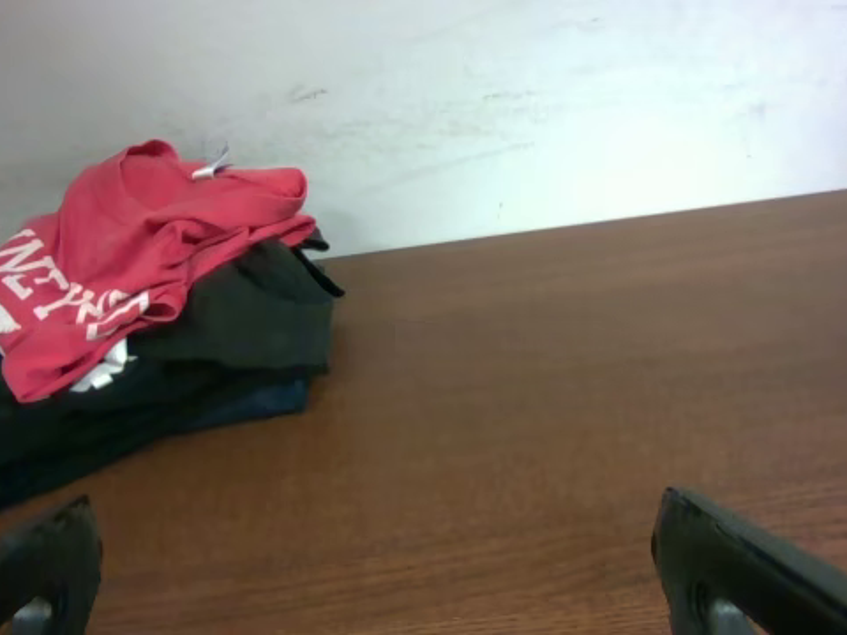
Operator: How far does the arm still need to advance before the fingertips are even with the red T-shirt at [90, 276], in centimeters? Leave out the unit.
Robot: 28.7
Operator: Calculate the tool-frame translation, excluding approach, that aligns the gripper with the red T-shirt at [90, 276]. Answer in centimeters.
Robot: left by 19.6 / down by 7.1
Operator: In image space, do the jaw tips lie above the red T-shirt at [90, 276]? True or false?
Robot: False
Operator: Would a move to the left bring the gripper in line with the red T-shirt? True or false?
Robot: True
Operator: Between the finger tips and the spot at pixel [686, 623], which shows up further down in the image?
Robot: The spot at pixel [686, 623]
